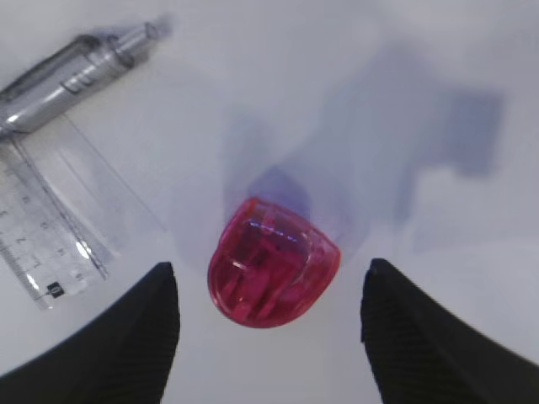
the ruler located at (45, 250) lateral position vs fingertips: Left by 7.2 cm.
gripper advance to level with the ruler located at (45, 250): 1.7 cm.
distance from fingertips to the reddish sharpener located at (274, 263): 1.1 cm.
